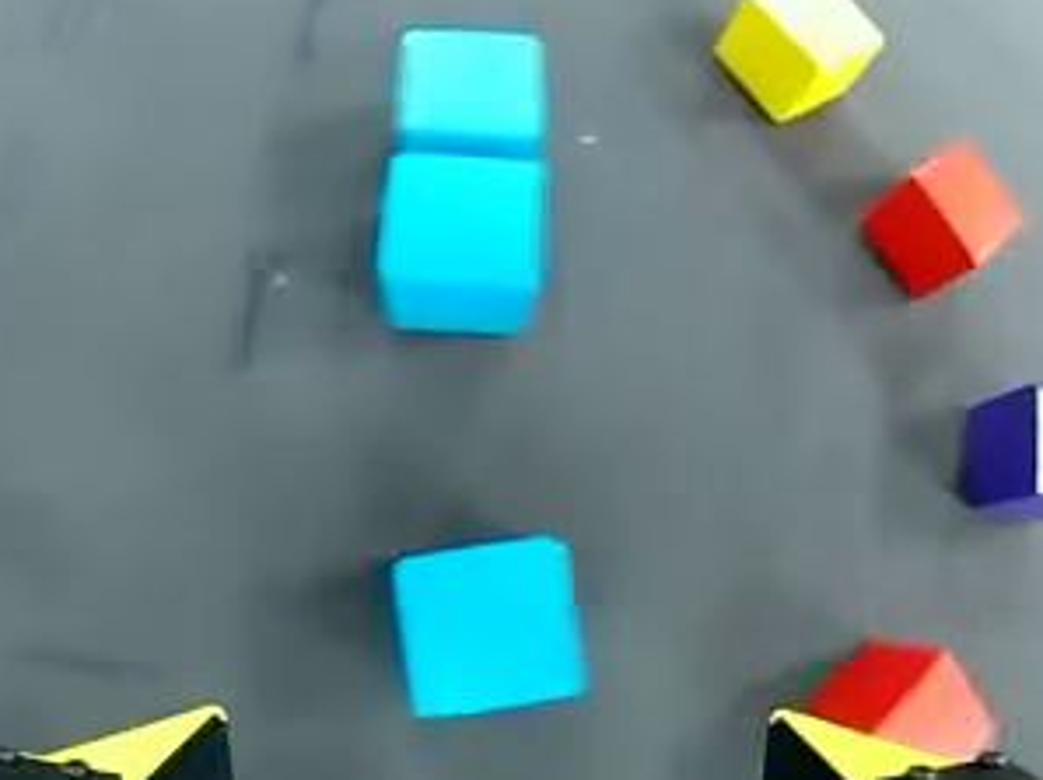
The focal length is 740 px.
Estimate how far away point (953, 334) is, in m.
0.183
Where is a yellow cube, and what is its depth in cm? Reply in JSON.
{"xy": [799, 36], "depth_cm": 15.9}
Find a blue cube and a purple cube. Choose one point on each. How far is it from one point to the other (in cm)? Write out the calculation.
Blue cube: pixel (488, 613), depth ≈ 13.0 cm
Purple cube: pixel (1034, 463), depth ≈ 14.9 cm
Offset in the image plane ≈ 13.9 cm
Depth offset = 14.9 − 13.0 = 1.9 cm
Straight-line distance = √(offset in the image plane² + depth offset²) = √(13.9² + 1.9²) = 14.0 cm
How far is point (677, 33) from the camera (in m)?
0.190
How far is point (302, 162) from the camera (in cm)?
17.2
